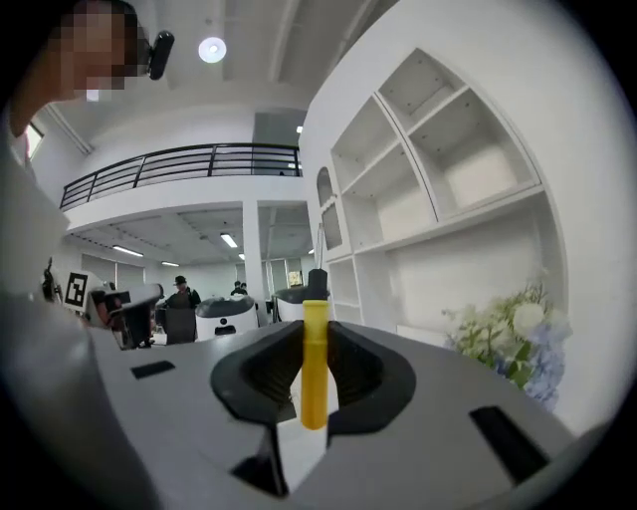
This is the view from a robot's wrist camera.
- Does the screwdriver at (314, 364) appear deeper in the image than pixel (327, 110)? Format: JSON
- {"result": false}
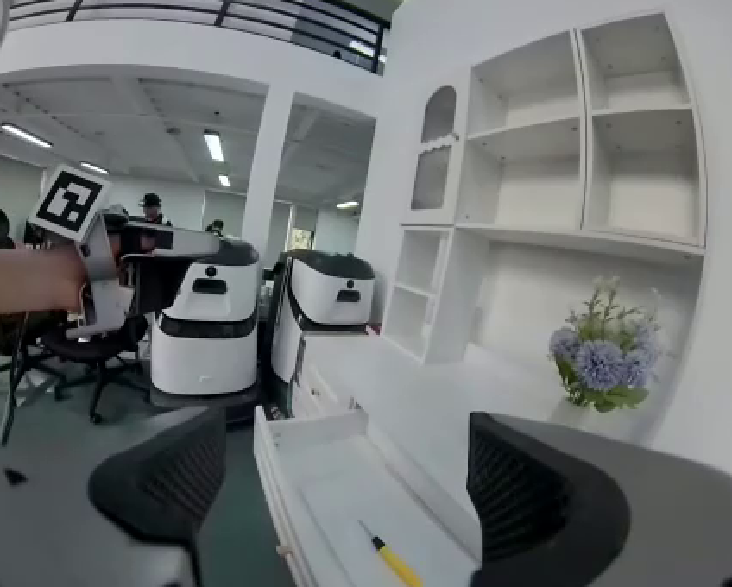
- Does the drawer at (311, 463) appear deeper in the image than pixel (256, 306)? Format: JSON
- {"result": false}
